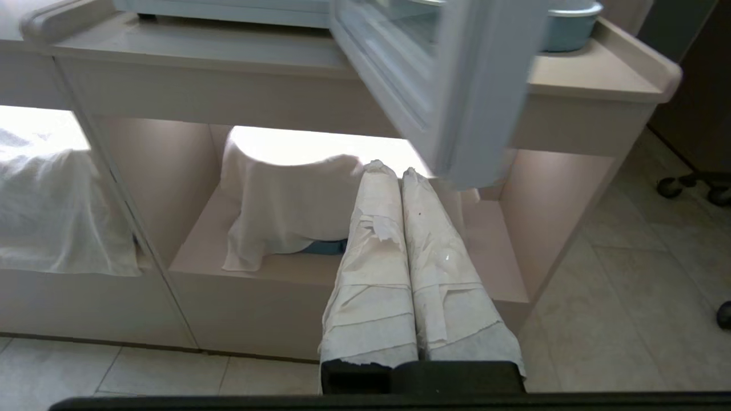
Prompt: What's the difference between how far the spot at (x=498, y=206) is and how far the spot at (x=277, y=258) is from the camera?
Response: 19.8 cm

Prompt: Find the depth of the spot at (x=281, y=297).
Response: 87.3 cm

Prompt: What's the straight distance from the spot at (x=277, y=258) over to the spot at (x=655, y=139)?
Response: 232.5 cm

